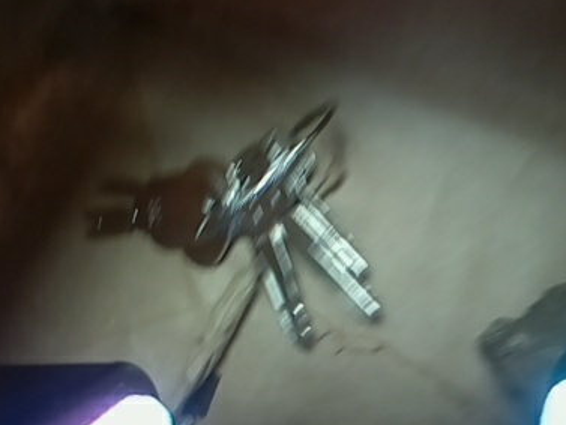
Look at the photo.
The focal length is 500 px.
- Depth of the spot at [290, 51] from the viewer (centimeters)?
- Approximately 15.7 cm.
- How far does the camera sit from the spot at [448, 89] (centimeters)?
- About 14.2 cm from the camera.
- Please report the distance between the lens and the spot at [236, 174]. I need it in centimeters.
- Approximately 15.6 cm.
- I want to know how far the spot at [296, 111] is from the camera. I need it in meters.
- It's roughly 0.156 m from the lens.
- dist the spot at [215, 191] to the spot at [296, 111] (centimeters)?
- About 3.5 cm apart.
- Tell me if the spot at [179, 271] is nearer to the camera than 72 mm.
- No
